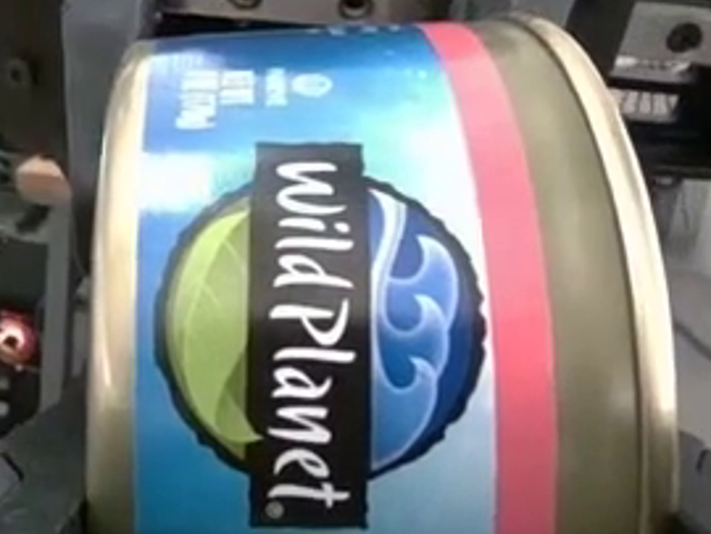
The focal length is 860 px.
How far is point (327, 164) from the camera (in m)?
0.080
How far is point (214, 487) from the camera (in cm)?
7.2
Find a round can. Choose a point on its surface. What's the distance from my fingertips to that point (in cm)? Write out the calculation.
Where the fingertips would meet: at (316, 386), depth ≈ 11.0 cm
Round can: at (383, 437), depth ≈ 7.2 cm
Forward = object depth − fingertip depth = 7.2 − 11.0 = -3.8 cm
Right of the fingertips ≈ 0.2 cm
Down from the fingertips ≈ -0.2 cm
Total distance = √(forward² + right² + down²) = √((-3.8)² + 0.2² + (-0.2)²) = 3.8 cm
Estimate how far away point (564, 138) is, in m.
0.082
